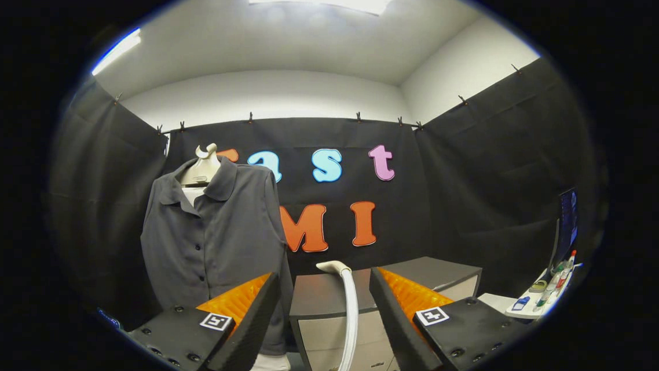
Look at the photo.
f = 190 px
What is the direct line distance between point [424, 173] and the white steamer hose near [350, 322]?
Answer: 51.9 inches
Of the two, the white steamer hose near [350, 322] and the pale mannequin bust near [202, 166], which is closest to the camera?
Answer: The white steamer hose
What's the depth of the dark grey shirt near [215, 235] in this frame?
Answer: 15.7 inches
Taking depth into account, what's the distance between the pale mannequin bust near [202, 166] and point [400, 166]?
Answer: 48.4 inches
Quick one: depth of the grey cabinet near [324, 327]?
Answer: 11.5 inches
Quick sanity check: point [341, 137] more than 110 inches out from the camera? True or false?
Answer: False
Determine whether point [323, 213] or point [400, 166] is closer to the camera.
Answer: Point [323, 213]
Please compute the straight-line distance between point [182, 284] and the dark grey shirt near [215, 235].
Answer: 8.0 inches
